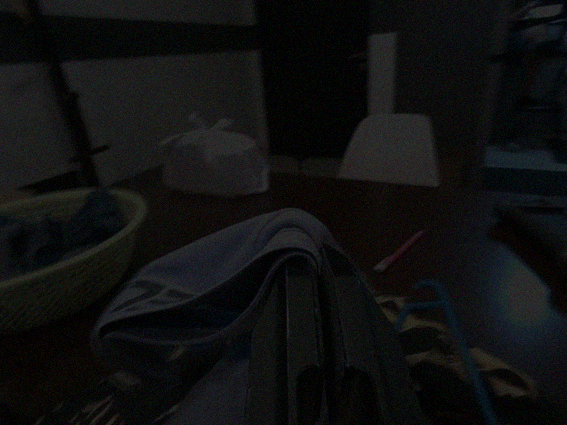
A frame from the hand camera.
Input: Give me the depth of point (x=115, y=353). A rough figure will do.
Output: 14 centimeters
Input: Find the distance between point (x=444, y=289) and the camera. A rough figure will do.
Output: 43 centimeters
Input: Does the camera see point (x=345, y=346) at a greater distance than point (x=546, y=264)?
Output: no
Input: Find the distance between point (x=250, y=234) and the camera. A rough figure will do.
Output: 12 centimeters
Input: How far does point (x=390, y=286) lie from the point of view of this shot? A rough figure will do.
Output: 45 centimeters
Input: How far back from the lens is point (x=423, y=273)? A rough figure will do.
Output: 47 centimeters
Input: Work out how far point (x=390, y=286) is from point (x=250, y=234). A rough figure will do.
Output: 37 centimeters
